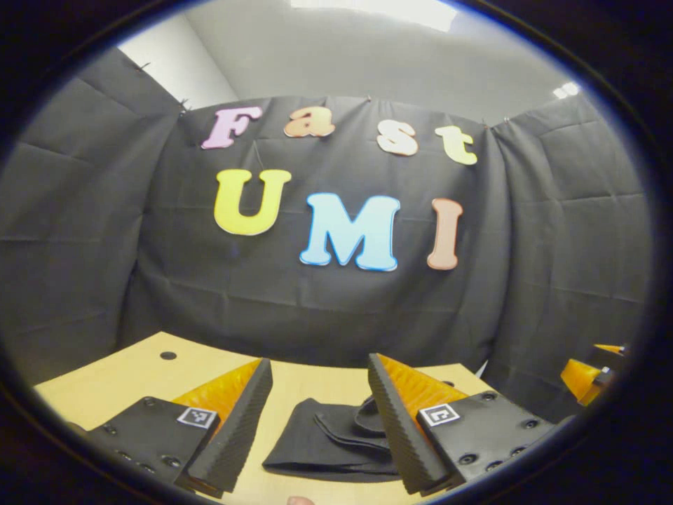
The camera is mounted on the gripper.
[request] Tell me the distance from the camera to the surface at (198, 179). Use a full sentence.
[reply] From the lens, the surface at (198, 179) is about 97.0 centimeters away.
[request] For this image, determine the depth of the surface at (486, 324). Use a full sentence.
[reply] The range from the camera to the surface at (486, 324) is 79.7 centimeters.
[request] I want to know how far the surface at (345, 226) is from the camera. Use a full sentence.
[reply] From the lens, the surface at (345, 226) is about 90.3 centimeters away.
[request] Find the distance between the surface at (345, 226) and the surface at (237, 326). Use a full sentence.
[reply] Taking depth into account, the surface at (345, 226) and the surface at (237, 326) are 68.9 centimeters apart.
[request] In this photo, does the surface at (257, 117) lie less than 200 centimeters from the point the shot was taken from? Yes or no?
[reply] Yes
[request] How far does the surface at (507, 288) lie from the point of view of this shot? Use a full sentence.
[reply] Relative to the camera, the surface at (507, 288) sits at a depth of 78.7 centimeters.
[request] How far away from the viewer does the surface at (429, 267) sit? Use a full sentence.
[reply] The distance between the lens and the surface at (429, 267) is 86.7 centimeters.
